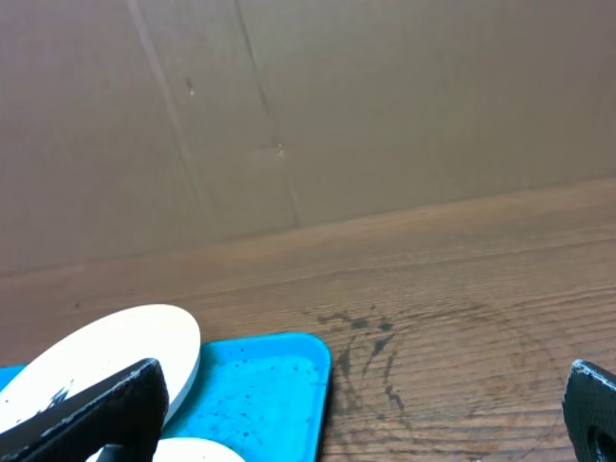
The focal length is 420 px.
Operator: Which is the closer one to the gripper tips, the turquoise tray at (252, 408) or the white plate at (152, 331)?
Robot: the turquoise tray
